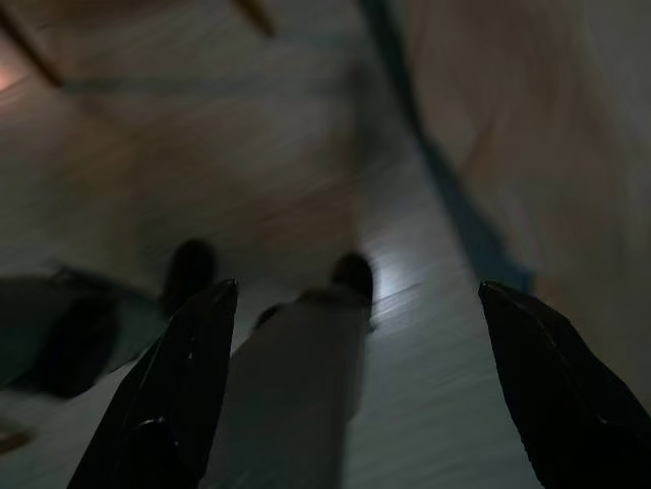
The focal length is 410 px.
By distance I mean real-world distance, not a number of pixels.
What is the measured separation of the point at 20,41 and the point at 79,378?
488 mm

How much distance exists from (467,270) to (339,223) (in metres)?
0.205

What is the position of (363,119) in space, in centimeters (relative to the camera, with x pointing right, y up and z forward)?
(5.8, 17.5, 61.1)

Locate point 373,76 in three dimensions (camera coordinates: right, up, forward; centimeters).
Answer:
(7.3, 23.7, 60.4)

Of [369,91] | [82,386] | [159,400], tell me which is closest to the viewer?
[159,400]

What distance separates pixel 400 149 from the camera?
608 mm

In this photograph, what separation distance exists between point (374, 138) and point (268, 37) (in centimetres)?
22.2

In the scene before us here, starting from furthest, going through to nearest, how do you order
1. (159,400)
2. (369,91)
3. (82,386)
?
(369,91)
(82,386)
(159,400)

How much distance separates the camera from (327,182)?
2.045 ft

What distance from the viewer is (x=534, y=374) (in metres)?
0.082

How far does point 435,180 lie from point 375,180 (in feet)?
0.290

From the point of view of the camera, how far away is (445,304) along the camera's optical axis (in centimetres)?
61.4

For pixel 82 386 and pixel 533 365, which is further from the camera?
pixel 82 386

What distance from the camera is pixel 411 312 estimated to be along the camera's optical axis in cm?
62.2

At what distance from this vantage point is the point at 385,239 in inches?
24.40

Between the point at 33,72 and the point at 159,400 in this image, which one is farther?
the point at 33,72

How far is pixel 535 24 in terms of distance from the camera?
212mm

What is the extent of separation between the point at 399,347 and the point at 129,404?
59.8cm

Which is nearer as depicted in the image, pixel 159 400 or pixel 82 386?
pixel 159 400

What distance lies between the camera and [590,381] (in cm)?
7.0

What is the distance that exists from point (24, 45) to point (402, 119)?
0.532m

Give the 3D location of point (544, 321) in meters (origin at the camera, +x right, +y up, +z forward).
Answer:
(0.045, -0.017, 0.083)

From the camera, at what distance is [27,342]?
0.275 m
